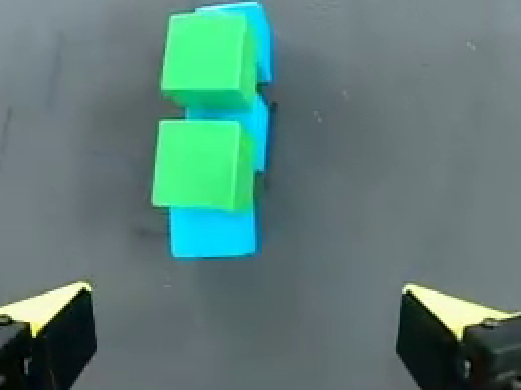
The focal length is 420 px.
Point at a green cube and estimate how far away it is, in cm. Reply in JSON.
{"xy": [200, 157], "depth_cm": 14.3}
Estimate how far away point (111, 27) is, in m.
0.23
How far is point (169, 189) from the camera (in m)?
0.14
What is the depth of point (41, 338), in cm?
7.3
